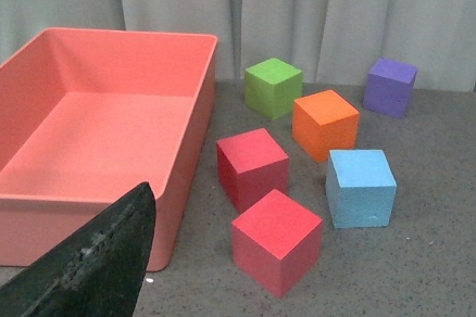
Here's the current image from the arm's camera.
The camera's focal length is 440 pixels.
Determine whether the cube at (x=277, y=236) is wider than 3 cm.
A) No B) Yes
B
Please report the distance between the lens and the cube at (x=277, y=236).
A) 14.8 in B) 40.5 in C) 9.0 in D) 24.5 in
A
